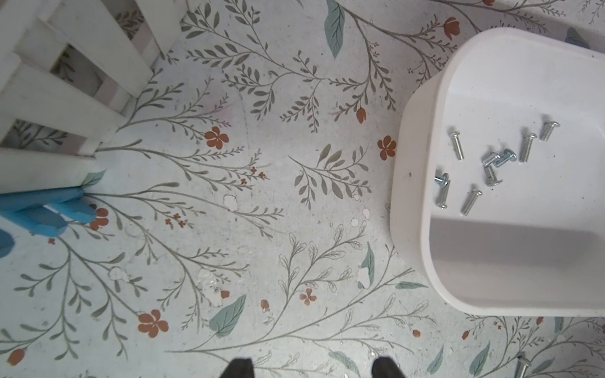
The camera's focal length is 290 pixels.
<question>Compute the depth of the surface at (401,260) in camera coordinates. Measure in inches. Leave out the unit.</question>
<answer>9.2</answer>
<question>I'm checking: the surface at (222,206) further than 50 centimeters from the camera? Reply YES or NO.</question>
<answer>NO</answer>
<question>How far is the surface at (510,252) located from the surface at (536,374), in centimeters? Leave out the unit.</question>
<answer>12.2</answer>
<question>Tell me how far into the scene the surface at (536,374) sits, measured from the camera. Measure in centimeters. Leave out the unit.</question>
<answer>26.0</answer>
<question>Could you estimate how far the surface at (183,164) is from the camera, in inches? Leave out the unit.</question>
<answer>8.0</answer>
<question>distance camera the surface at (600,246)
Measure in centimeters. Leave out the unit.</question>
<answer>25.9</answer>
